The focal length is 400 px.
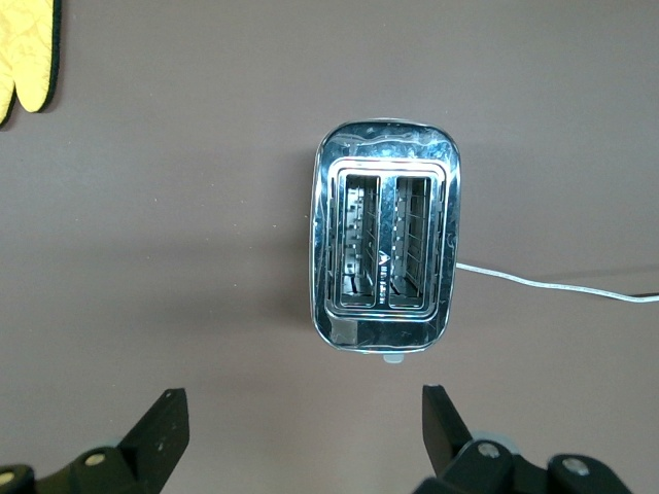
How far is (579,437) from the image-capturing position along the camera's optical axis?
2.091 feet

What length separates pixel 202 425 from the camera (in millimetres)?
641

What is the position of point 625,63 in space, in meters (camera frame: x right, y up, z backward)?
(0.415, 0.262, -0.558)

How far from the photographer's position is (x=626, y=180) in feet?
1.905

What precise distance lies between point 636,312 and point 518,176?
28.4cm

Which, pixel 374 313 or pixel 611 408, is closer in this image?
pixel 374 313

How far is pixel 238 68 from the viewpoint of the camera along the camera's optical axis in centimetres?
56.5

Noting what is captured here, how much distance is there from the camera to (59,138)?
1.903ft

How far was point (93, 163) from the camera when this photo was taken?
0.584 meters

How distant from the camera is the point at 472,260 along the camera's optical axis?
599 millimetres

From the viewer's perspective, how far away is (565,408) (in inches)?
24.82

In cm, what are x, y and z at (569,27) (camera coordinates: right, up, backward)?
(33.3, 31.0, -55.2)

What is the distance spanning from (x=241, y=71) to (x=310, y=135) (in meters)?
0.133

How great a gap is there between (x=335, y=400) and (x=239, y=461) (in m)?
0.191

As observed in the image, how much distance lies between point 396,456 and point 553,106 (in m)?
0.588

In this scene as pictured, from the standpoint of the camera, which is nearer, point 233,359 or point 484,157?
point 484,157

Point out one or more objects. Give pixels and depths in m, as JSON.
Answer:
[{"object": "toaster", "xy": [385, 238], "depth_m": 0.414}]

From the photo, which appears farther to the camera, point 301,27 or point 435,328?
point 301,27
